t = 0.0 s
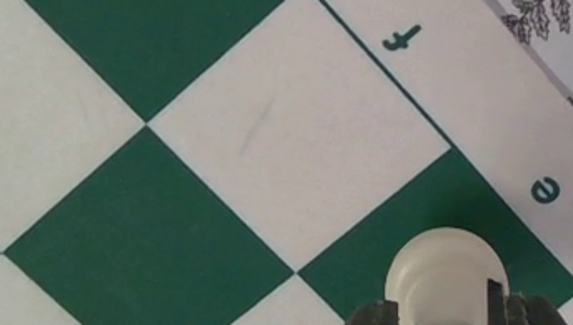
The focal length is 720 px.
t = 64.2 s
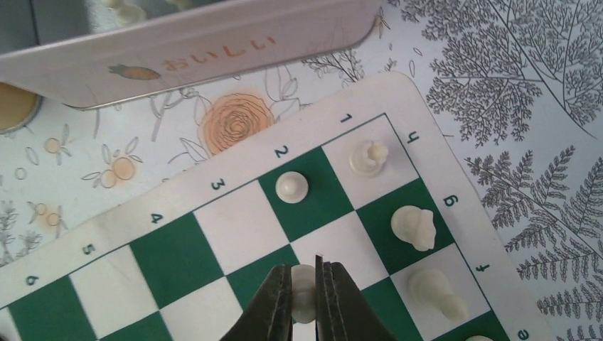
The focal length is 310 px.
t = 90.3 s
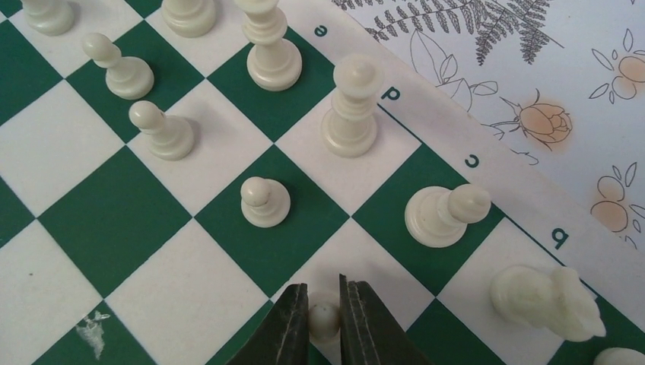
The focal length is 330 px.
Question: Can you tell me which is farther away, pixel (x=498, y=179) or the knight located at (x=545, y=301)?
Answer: Pixel (x=498, y=179) is further away.

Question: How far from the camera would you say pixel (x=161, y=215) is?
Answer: 4.3 inches or so.

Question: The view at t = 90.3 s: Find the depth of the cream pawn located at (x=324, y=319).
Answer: That's 3.7 inches.

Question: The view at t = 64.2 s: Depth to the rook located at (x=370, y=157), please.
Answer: About 5.2 inches.

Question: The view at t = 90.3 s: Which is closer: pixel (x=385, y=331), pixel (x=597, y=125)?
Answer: Pixel (x=385, y=331) is closer.

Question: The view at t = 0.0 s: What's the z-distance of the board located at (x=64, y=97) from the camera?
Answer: Around 5.2 inches.

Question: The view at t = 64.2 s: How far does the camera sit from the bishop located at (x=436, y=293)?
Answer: 5.4 inches, roughly.

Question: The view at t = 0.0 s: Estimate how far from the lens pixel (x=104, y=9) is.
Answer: Looks like 4.9 inches.

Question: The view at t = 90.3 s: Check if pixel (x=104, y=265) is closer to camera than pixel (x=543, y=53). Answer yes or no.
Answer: yes

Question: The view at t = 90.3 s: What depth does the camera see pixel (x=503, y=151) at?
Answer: It's roughly 4.5 inches from the lens.

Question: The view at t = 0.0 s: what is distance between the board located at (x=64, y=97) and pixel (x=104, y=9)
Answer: The distance is about 0.7 inches.

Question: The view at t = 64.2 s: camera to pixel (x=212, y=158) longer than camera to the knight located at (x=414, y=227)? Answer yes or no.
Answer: yes

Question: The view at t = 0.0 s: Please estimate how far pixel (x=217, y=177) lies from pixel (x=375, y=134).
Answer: Close to 1.1 inches.

